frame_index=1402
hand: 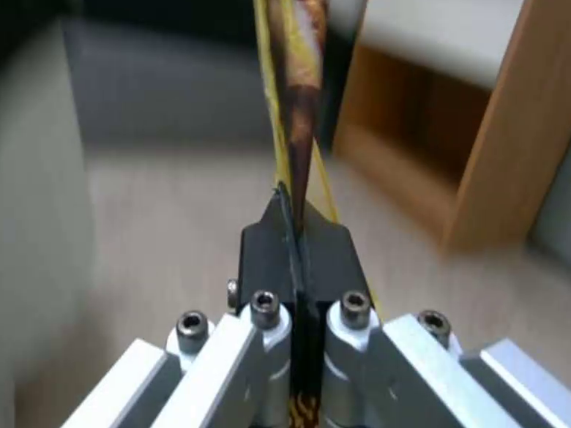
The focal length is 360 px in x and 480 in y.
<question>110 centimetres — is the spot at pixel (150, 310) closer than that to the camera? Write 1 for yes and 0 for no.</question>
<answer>1</answer>
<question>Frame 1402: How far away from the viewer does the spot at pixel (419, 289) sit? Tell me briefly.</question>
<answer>Its depth is about 63.1 centimetres.</answer>
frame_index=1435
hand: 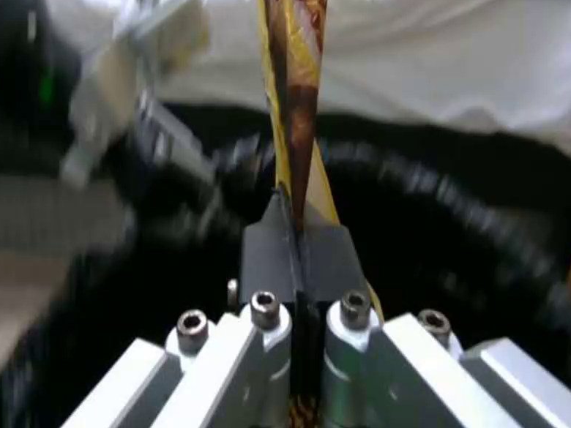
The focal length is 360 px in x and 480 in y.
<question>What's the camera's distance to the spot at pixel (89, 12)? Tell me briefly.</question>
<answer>Somewhere near 54.5 centimetres.</answer>
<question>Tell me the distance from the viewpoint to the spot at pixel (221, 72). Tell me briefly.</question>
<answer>Looks like 61.5 centimetres.</answer>
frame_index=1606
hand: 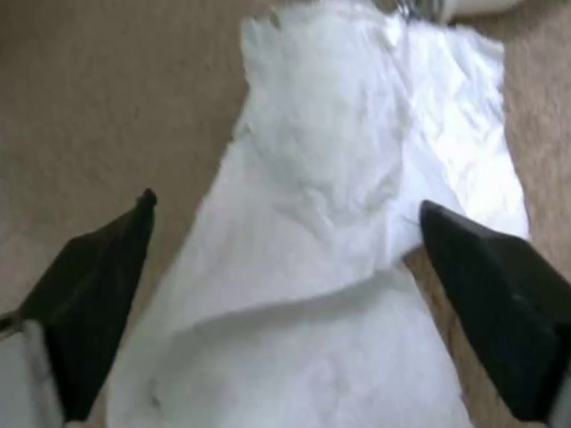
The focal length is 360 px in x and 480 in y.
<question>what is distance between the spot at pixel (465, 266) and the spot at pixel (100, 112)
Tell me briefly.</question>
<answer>I get 17.9 centimetres.</answer>
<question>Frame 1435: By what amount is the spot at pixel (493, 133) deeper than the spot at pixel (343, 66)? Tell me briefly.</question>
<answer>Depth difference is 11.2 centimetres.</answer>
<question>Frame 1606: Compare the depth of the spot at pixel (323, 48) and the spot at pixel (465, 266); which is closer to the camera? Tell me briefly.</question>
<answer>The spot at pixel (465, 266) is in front.</answer>
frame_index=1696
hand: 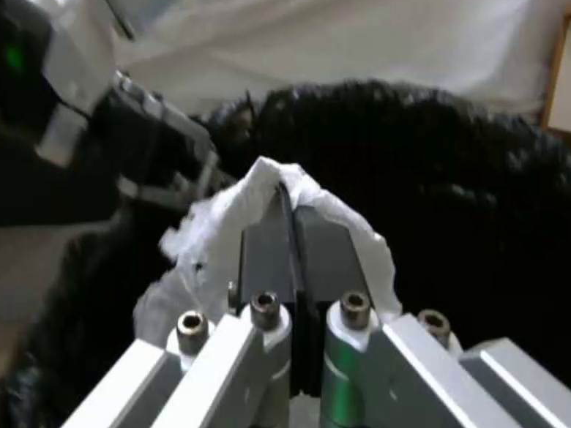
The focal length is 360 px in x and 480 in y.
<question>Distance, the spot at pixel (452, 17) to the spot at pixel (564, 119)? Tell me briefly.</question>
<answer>26.4 centimetres</answer>
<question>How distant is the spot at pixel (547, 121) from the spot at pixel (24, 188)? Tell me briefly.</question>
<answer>My estimate is 96.8 centimetres.</answer>
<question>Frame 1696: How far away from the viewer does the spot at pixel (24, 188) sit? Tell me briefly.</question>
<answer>Depth: 56.1 centimetres.</answer>
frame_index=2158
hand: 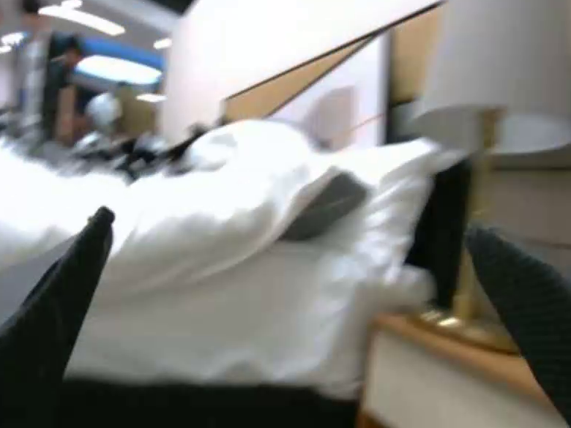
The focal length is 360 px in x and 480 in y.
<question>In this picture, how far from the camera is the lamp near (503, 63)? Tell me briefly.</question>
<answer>The depth is 67.4 centimetres.</answer>
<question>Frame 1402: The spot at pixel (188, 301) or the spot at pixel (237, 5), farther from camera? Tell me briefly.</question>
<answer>Probably the spot at pixel (237, 5).</answer>
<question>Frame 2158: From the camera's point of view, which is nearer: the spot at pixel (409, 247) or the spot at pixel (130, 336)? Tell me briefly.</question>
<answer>That's the spot at pixel (130, 336).</answer>
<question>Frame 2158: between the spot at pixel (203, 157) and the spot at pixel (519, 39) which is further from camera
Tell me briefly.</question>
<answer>The spot at pixel (203, 157), it's more distant.</answer>
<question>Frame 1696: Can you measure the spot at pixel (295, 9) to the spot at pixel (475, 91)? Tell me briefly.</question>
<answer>Roughly 35.7 centimetres.</answer>
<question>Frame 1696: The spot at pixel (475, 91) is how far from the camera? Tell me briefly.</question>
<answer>Close to 67.7 centimetres.</answer>
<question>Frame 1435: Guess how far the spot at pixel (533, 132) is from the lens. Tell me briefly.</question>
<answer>Maybe 74.9 centimetres.</answer>
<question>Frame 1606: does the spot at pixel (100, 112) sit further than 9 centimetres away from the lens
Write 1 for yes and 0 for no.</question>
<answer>1</answer>
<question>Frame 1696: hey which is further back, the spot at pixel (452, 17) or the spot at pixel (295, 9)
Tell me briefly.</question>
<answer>The spot at pixel (452, 17) is deeper.</answer>
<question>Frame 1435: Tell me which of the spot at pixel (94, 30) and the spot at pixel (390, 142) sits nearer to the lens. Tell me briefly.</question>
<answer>The spot at pixel (94, 30), I think.</answer>
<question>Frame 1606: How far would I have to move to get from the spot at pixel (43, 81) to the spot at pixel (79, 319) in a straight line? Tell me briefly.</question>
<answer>About 17.2 centimetres apart.</answer>
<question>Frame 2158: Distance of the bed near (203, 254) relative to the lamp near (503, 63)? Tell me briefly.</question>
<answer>Around 59.8 centimetres.</answer>
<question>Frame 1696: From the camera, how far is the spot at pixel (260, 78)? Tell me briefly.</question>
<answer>About 58.3 centimetres from the camera.</answer>
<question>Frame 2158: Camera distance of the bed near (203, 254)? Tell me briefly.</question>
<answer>About 59.7 centimetres from the camera.</answer>
